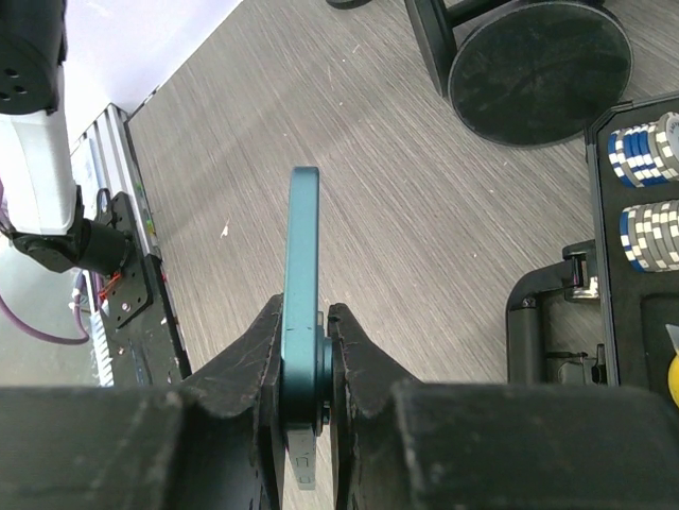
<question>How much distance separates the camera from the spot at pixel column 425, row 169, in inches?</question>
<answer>16.1</answer>
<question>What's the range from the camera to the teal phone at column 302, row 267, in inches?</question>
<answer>4.1</answer>
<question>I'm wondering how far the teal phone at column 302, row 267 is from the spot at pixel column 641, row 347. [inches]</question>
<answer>9.0</answer>
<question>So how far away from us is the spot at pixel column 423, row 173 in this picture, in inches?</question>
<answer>16.1</answer>
